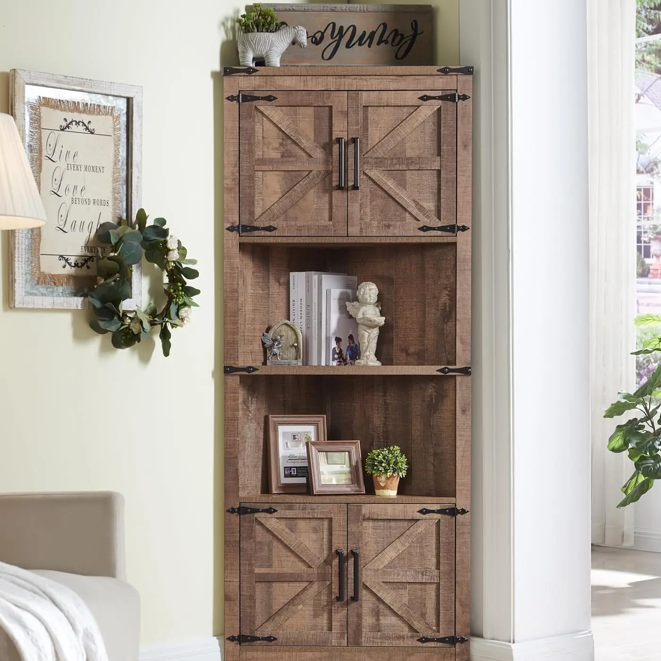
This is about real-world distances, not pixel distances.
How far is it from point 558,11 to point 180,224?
1.43 m

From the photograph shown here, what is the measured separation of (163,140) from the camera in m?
3.13

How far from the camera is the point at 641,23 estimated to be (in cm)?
531

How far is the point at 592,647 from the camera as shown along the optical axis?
3196 mm

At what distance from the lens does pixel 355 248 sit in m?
3.48

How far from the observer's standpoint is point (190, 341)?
125 inches

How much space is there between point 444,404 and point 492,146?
2.83 ft

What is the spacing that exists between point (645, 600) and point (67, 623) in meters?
2.81

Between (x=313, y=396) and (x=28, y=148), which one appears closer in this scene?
(x=28, y=148)

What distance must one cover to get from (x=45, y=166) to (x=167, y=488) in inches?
42.8

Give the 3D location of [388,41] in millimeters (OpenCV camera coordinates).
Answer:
(200, -996, 3318)

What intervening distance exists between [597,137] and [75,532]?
12.7 ft

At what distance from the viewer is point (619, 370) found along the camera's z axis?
207 inches

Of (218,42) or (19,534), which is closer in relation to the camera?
(19,534)

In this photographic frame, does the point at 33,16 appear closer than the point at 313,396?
Yes

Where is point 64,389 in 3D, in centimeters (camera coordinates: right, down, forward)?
(-81, 18, 294)

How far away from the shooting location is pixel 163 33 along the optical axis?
3.14 meters

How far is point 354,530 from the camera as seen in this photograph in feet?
10.2

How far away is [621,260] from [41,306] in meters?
3.44

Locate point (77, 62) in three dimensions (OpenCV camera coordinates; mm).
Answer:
(-785, -830, 2983)

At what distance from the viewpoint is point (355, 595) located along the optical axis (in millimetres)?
3110
